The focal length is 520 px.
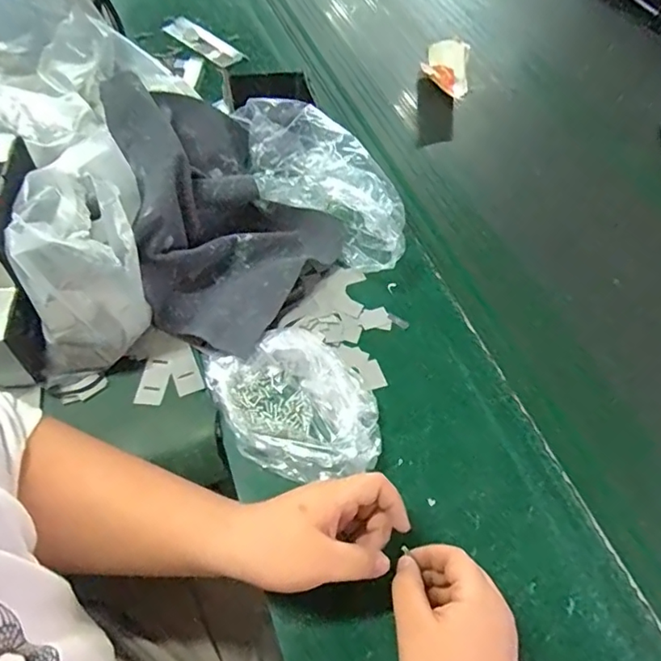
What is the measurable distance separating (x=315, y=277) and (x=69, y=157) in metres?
0.271

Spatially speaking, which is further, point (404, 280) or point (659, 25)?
point (659, 25)

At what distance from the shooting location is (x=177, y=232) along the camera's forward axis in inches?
20.62

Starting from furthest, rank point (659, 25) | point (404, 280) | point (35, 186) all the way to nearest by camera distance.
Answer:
1. point (659, 25)
2. point (404, 280)
3. point (35, 186)

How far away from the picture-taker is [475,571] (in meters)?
0.368

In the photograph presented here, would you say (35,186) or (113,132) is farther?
(113,132)

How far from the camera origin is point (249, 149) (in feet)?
2.103

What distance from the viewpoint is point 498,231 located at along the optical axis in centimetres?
75.0

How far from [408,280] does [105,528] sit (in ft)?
1.321

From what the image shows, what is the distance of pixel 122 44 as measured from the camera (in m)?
0.653

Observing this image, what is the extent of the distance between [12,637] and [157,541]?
126 millimetres

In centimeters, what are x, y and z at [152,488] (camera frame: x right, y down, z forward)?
(-12.9, 11.4, 37.7)

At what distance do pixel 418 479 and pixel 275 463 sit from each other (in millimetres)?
131

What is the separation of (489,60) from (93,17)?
0.678m

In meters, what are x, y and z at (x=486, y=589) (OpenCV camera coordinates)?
(0.107, 0.178, 0.359)

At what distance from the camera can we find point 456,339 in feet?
1.835

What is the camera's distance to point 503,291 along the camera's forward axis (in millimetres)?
702

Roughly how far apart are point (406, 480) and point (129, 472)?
236mm

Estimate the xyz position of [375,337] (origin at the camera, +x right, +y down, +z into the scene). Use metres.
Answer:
(0.048, 0.007, 0.559)

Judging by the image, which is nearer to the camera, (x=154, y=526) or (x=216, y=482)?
(x=154, y=526)

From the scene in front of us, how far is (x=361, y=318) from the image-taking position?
1.868ft

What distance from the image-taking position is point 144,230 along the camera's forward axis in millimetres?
492

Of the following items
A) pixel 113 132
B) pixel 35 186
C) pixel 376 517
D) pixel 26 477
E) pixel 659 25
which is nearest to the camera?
pixel 26 477
